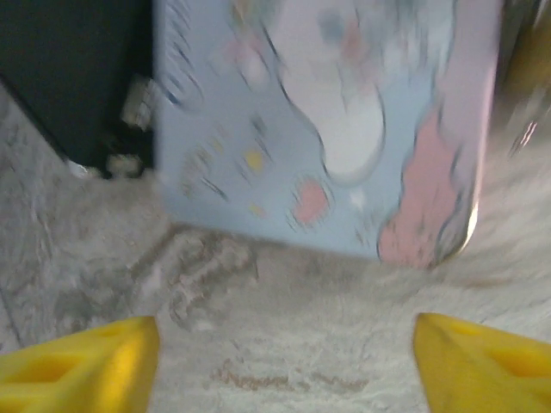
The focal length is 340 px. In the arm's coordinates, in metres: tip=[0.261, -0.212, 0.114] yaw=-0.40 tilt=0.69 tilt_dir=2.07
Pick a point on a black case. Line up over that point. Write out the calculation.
Black case: at (69, 77)
Going straight down, the gripper lands at: (388, 267)
Gap right in the picture ≈ -0.176 m
Gap up in the picture ≈ 0.111 m
Picture right, in the arm's axes = (cos(yaw), sin(yaw)) = (cos(-0.40), sin(-0.40)) = (0.921, -0.389)
Picture up, in the arm's axes = (-sin(yaw), cos(yaw)) = (0.389, 0.921)
Move = gap right * picture right + gap up * picture up = -0.176 * (0.921, -0.389) + 0.111 * (0.389, 0.921) = (-0.119, 0.171) m
Target = tip + move = (0.261, -0.212) + (-0.119, 0.171) = (0.142, -0.041) m
Distance to move = sqrt((-0.119)^2 + 0.171^2) = 0.208 m
Lined up to begin with (within 0.02 m)? 0.208 >= 0.02, so no
